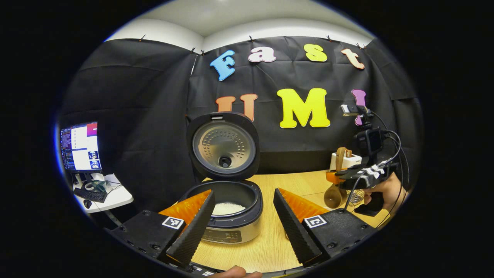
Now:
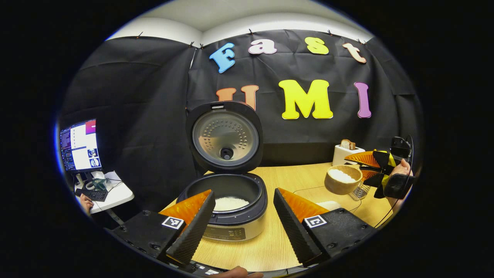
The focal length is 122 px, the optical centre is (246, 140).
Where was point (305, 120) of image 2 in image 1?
[303, 128]
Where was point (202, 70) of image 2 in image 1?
[202, 77]
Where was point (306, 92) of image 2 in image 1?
[304, 100]
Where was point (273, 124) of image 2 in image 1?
[271, 133]
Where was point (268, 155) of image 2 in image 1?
[265, 163]
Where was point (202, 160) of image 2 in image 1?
[201, 167]
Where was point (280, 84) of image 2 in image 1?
[278, 93]
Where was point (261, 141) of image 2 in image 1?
[258, 150]
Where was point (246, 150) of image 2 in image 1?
[244, 159]
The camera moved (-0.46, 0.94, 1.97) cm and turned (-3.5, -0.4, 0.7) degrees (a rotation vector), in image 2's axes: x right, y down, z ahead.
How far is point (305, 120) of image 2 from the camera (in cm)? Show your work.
In image 1: (303, 128)
Lens distortion: too large to triangulate
Estimated depth ~ 69.4 cm
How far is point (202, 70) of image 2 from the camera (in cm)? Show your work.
In image 1: (202, 77)
Lens distortion: too large to triangulate
Estimated depth ~ 85.6 cm
